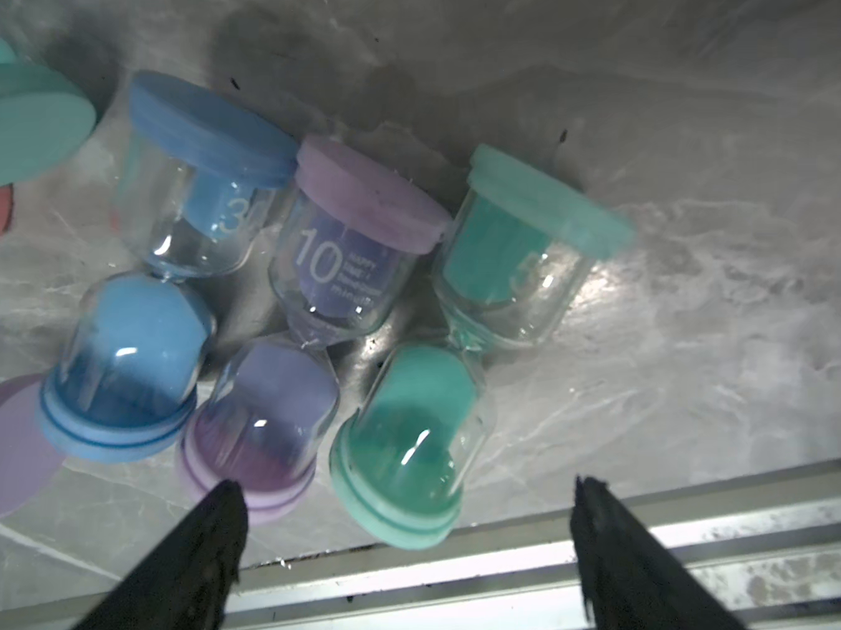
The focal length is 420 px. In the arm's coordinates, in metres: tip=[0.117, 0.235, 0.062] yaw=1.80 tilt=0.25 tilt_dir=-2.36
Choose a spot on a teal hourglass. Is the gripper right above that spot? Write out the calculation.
Teal hourglass: at (417, 417)
Where the gripper would land: (419, 426)
Gap right in the picture ≈ -0.001 m
Gap up in the picture ≈ 0.002 m
Picture right, in the arm's axes = (cos(yaw), sin(yaw)) = (cos(1.80), sin(1.80)) = (-0.227, 0.974)
Picture up, in the arm's axes = (-sin(yaw), cos(yaw)) = (-0.974, -0.227)
Move = gap right × picture right + gap up × picture up = -0.001 × (-0.227, 0.974) + 0.002 × (-0.974, -0.227) = (-0.002, -0.001) m
New position = tip + move = (0.117, 0.235) + (-0.002, -0.001) = (0.115, 0.234) m
Length of the move = √((-0.002)² + (-0.001)²) = 0.002 m
Lined up (within 0.02 m)? 0.002 < 0.02, so yes
